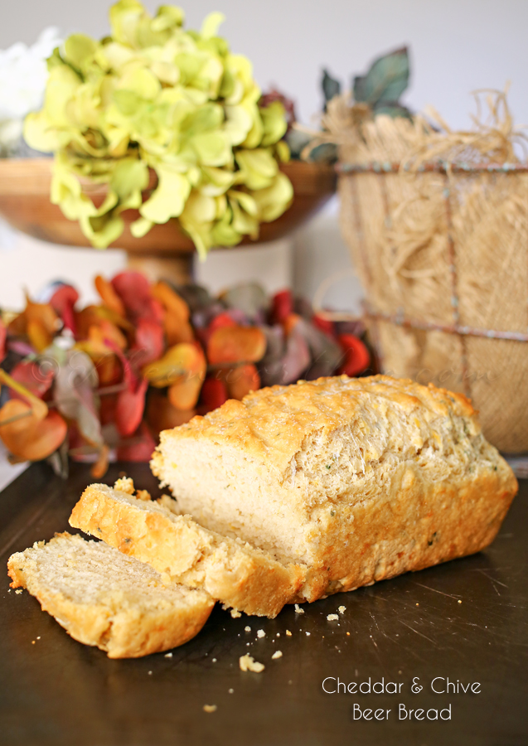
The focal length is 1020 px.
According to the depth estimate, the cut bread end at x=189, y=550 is 46.7 cm from the camera.
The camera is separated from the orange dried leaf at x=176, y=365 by 65.3 cm.
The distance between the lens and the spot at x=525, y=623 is 48.0 cm.
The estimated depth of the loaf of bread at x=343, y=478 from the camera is 49.1 cm.
